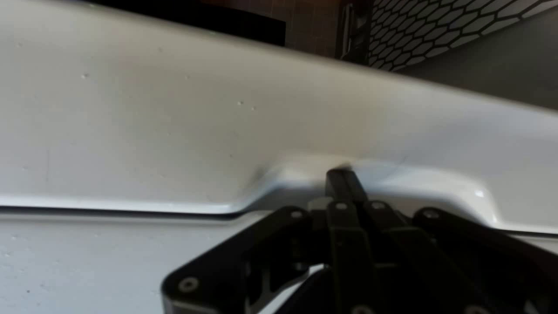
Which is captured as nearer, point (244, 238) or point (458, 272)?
point (458, 272)

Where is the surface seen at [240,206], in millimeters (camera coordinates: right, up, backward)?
(-19, -22, -149)

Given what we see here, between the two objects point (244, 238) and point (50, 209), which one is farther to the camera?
point (50, 209)

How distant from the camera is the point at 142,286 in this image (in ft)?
0.43

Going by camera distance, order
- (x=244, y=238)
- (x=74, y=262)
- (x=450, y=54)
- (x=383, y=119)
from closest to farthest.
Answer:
(x=244, y=238)
(x=74, y=262)
(x=383, y=119)
(x=450, y=54)

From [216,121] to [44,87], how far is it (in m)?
0.07

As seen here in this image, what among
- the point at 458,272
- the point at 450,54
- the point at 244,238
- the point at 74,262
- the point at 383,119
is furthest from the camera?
the point at 450,54

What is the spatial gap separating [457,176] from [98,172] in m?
0.19

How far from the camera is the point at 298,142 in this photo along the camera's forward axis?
0.507ft

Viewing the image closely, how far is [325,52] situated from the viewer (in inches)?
44.09

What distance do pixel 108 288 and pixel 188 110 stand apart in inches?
3.13

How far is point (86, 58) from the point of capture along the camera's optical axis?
0.12 metres

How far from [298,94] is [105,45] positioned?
0.08 meters

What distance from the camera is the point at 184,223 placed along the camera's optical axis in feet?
0.46

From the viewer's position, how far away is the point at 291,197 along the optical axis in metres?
0.17

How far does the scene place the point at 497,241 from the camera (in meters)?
0.10

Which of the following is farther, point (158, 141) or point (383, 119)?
point (383, 119)

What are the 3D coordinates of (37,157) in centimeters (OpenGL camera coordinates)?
(-9.3, 0.0, -12.3)

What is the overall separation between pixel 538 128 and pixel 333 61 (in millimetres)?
144

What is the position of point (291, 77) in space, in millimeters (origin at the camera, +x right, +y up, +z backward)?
(5, 38, -150)

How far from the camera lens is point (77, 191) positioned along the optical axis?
5.02 inches

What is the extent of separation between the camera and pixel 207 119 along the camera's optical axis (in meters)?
0.14

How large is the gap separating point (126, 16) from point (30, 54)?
37 mm
